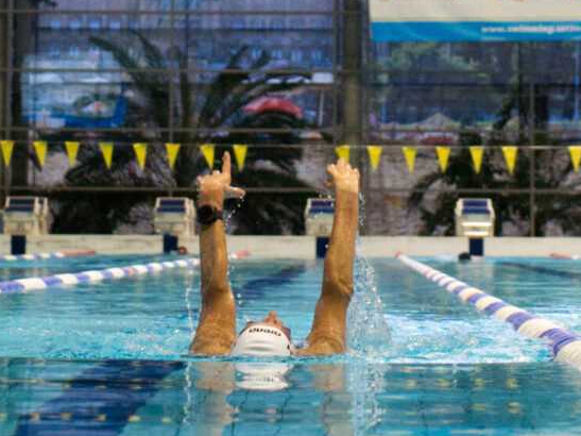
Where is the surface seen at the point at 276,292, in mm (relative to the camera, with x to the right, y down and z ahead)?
(-93, 502, 9060)

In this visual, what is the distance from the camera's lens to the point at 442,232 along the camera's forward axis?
1892 centimetres

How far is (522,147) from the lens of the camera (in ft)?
62.1

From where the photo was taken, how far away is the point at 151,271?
39.8 ft

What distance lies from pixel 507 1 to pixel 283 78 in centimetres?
336

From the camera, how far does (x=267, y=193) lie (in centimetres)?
1909

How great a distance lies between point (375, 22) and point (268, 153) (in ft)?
8.22

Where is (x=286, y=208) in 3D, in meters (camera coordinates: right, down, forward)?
(-0.06, -0.13, 19.10)

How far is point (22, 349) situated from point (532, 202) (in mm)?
14832

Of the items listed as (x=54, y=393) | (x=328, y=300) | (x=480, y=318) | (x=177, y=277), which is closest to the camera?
(x=54, y=393)

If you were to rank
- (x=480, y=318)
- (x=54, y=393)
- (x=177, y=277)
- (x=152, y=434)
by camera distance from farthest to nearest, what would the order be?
(x=177, y=277), (x=480, y=318), (x=54, y=393), (x=152, y=434)

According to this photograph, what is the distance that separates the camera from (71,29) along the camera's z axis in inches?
762

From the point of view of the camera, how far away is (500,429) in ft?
9.57

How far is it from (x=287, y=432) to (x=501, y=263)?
1252 centimetres

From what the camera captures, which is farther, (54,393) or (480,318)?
(480,318)

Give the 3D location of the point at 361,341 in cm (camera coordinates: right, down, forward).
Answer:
(29, 50, 544)

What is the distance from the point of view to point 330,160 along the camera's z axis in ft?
62.5

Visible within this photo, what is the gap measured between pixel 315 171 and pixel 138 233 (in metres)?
2.68

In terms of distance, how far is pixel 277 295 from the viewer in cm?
884

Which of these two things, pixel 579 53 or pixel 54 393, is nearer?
pixel 54 393

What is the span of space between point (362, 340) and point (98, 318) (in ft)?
5.58

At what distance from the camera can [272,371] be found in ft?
12.8

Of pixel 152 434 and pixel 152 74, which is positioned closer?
pixel 152 434
